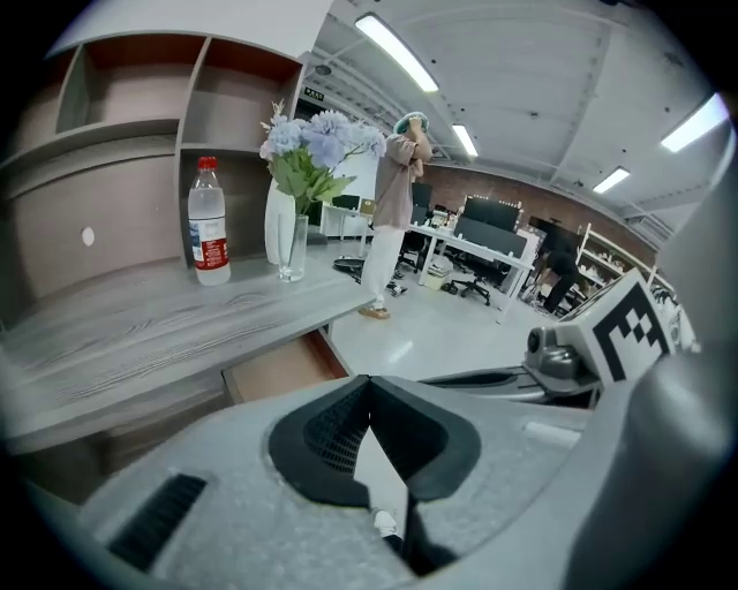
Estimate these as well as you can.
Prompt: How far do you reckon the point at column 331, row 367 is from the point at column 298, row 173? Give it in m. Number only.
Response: 0.347

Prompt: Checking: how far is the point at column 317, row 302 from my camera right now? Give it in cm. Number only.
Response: 28.9

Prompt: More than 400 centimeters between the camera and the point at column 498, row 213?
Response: no

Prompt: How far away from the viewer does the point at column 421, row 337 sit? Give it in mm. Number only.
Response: 1388

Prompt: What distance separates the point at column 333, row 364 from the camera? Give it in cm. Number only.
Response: 32.8

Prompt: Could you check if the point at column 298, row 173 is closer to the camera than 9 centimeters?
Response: no

